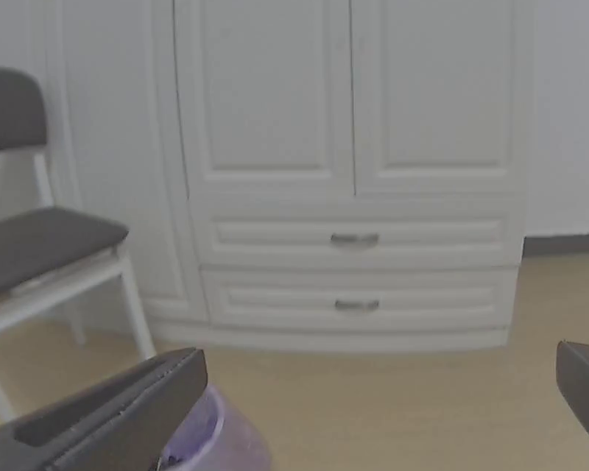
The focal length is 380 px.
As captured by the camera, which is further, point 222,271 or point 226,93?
point 222,271

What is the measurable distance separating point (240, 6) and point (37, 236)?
0.63 metres

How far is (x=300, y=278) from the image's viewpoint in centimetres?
95.3

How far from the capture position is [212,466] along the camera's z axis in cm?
49.6

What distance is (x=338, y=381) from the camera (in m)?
0.93

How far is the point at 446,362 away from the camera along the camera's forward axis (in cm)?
92.7

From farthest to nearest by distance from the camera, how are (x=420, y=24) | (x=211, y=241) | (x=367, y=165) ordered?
(x=211, y=241), (x=367, y=165), (x=420, y=24)

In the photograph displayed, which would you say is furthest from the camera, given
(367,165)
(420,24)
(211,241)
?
(211,241)

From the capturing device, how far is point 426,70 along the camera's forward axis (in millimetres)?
698

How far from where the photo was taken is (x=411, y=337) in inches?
37.88

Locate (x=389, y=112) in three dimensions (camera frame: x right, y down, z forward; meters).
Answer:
(0.197, -0.257, 0.751)

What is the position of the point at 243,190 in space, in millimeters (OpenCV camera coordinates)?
(-119, -102, 887)

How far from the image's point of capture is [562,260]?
1.28 meters

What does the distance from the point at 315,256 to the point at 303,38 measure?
49.5cm

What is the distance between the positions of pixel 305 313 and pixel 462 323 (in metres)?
0.40

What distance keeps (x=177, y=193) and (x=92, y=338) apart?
590 millimetres

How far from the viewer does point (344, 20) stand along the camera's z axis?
69.4 cm

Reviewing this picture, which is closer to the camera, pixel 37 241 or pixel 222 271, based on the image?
pixel 37 241

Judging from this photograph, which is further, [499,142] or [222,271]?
[222,271]

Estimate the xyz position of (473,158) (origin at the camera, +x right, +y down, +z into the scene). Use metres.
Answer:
(0.385, -0.160, 0.749)

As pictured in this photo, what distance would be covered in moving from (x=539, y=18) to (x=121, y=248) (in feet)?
4.73

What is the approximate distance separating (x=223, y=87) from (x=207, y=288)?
51.2 centimetres

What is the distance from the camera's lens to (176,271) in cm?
102.6
